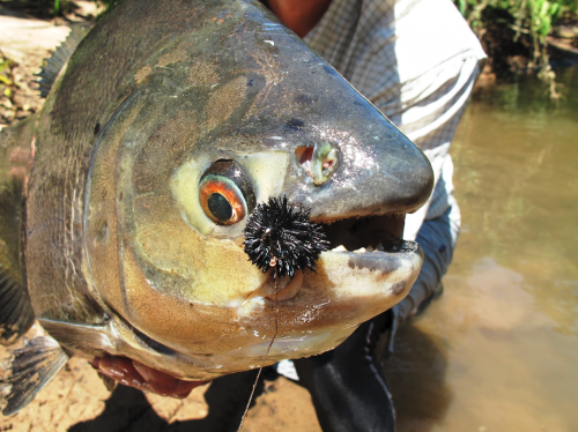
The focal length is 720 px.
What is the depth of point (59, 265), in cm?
35.5
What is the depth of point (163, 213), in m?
0.278
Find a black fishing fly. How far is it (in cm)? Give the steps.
Position in the image: (283, 238)
Endpoints: (247, 220), (318, 255)
Size in the image = √((318 − 247)² + (255 − 220)²) = 79 px
Real size ≈ 2.7 cm
Distance from the camera = focal length × real size ÷ size in the image = 720 × 2.7 ÷ 79 = 24.6 cm
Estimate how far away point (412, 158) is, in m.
0.255
